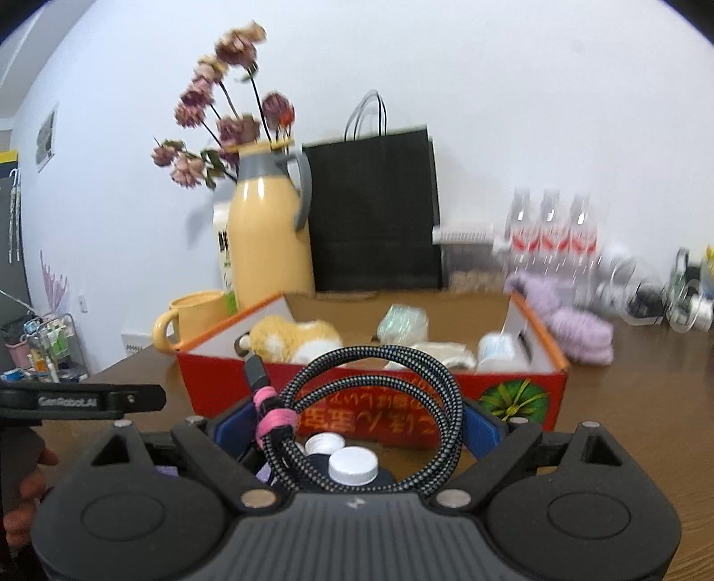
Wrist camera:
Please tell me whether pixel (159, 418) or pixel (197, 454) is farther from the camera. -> pixel (159, 418)
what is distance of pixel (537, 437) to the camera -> 7.6 centimetres
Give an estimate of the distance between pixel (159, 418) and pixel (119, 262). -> 105.1 centimetres
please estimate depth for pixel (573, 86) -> 43.9 centimetres
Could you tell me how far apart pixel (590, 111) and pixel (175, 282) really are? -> 119.6 centimetres
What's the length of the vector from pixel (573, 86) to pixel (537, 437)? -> 74.1 centimetres
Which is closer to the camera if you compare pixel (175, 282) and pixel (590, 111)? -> pixel (590, 111)
